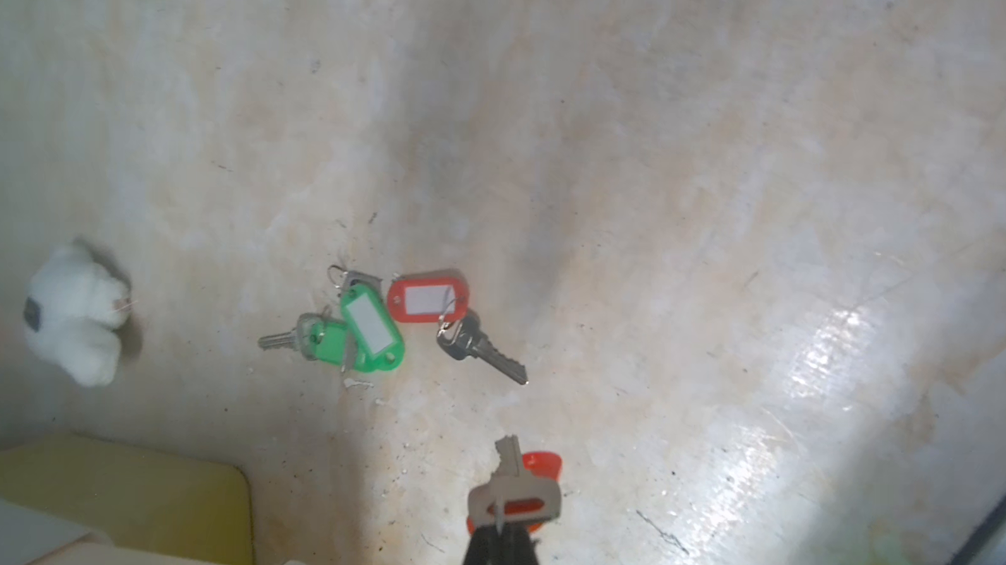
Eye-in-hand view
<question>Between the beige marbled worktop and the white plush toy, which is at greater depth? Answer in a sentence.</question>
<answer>In terms of distance to the camera, between the beige marbled worktop and the white plush toy the larger belongs to the white plush toy.</answer>
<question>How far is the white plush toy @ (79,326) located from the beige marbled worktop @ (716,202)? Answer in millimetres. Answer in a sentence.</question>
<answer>The actual distance between the white plush toy and the beige marbled worktop is close to 375 mm.</answer>
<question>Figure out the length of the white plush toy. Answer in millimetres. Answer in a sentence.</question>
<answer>Lengthwise, the white plush toy comes in at around 77 mm.</answer>
